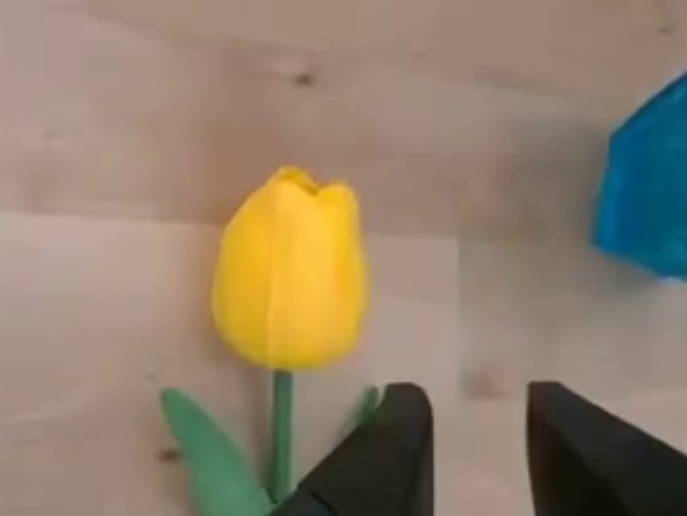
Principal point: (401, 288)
What translation vector, in centimetres, points from the camera to the leaf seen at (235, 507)? Axes: x right, y down, z forward.

(-4.2, 5.5, 19.8)

Express the location of the yellow bloom relative to the camera as a 3D vector in centimetres, with the axes being x right, y down, z forward.

(-2.6, 0.1, 18.1)

